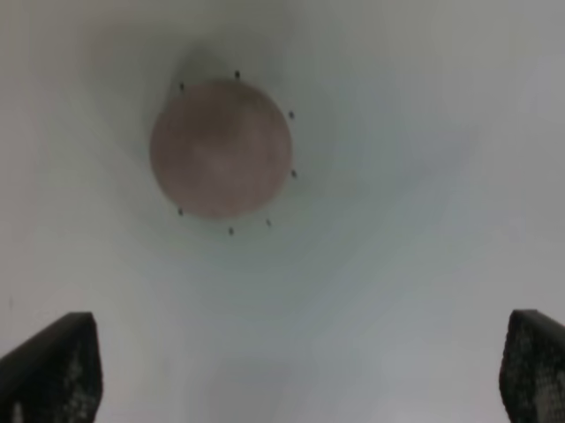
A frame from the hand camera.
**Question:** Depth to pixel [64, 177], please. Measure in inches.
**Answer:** 11.9 inches

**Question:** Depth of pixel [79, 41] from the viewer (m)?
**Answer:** 0.305 meters

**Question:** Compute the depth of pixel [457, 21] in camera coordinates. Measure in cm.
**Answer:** 31.2 centimeters

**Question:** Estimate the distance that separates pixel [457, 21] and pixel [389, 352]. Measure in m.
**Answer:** 0.194 meters

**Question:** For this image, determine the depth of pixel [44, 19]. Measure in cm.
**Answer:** 30.4 centimeters

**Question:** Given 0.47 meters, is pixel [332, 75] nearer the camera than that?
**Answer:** yes

